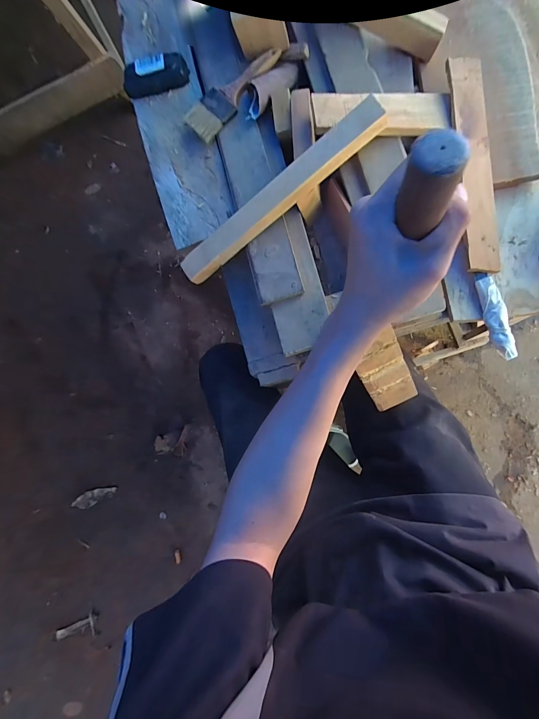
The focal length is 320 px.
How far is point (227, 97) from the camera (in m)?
0.486
